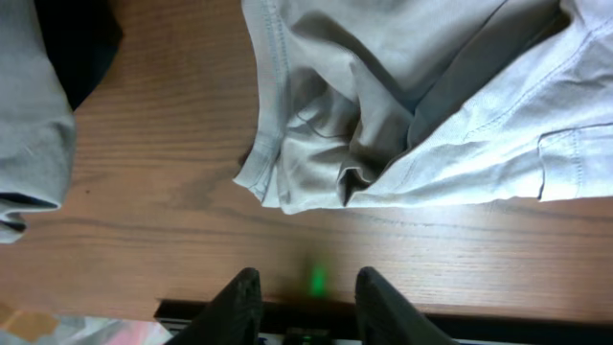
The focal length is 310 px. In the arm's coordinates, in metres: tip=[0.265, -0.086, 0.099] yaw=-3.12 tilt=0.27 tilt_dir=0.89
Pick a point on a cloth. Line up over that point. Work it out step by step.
Cloth: pixel (437, 103)
Where the gripper would land: (337, 133)
Error right in the picture ≈ 0.045 m
Error up in the picture ≈ 0.021 m
Picture right, in the arm's axes = (cos(yaw), sin(yaw)) = (cos(-3.12), sin(-3.12)) = (-1.000, -0.022)
Picture up, in the arm's axes = (-sin(yaw), cos(yaw)) = (0.022, -1.000)
Move = error right · picture right + error up · picture up = 0.045 · (-1.000, -0.022) + 0.021 · (0.022, -1.000) = (-0.045, -0.022) m
New position = tip + move = (0.265, -0.086) + (-0.045, -0.022) = (0.220, -0.108) m
Length of the move = √((-0.045)² + (-0.022)²) = 0.050 m
Lined up before moving (within 0.02 m)? 0.050 ≥ 0.02, so no
